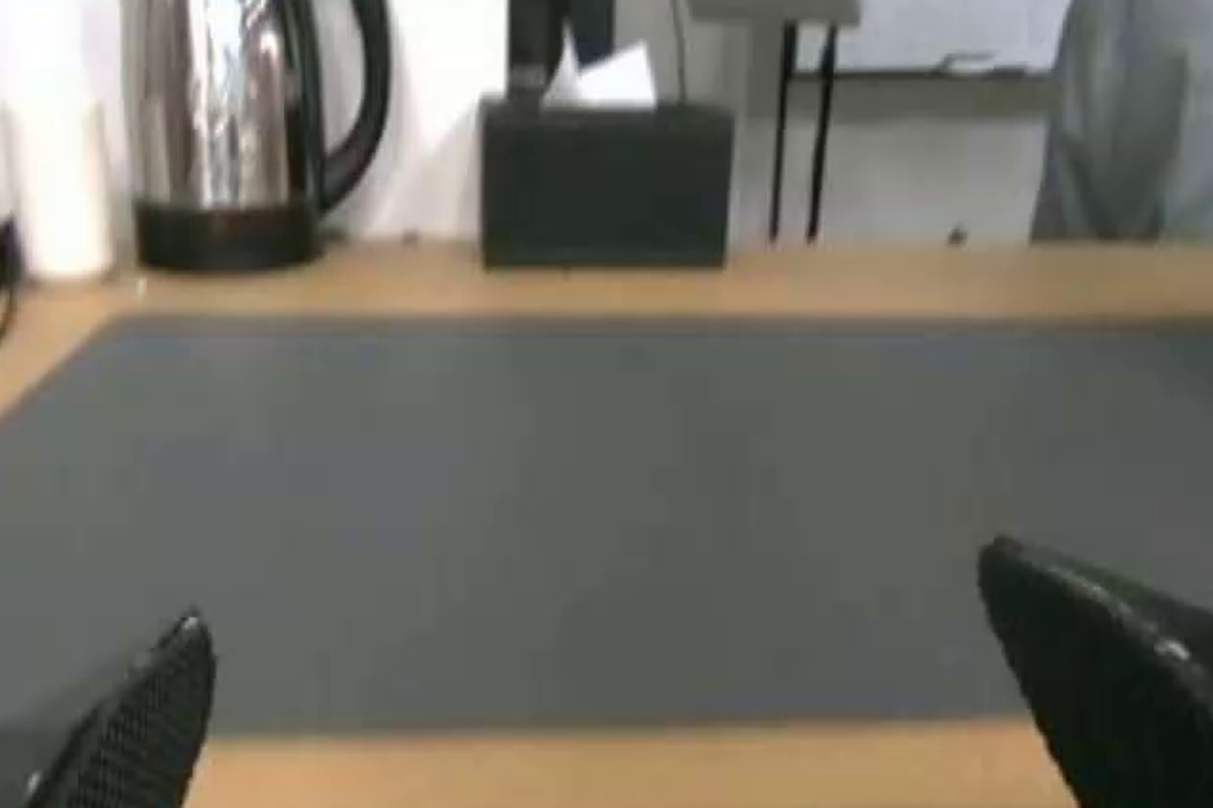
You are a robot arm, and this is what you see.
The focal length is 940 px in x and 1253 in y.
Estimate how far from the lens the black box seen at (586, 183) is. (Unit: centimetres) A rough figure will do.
73 cm
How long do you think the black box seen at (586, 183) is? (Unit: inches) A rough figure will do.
8 in
